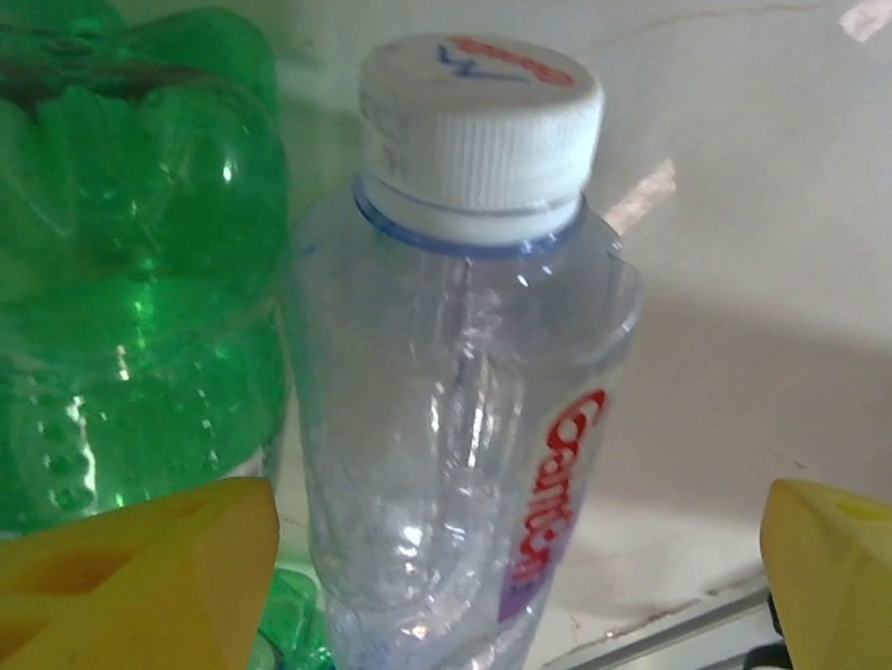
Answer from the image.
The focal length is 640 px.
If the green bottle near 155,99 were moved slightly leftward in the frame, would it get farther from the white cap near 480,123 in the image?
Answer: Yes.
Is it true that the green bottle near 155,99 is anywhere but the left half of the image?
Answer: No.
